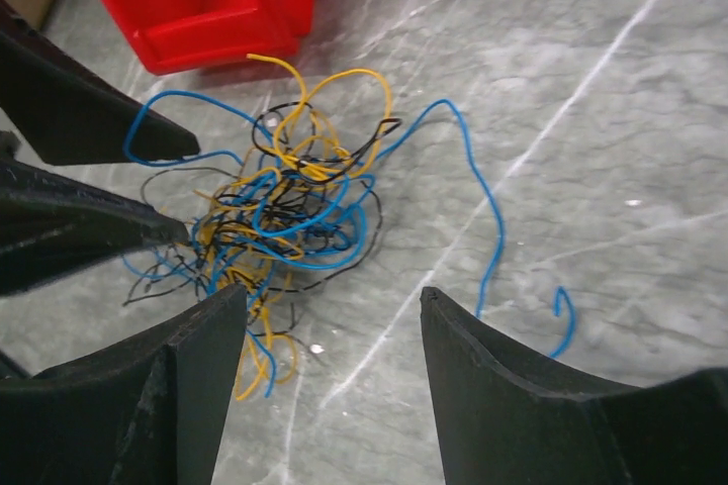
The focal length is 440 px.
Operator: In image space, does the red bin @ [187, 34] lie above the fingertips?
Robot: yes
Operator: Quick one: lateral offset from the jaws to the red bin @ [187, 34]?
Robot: 9.2 cm left
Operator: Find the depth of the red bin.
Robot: 26.2 cm
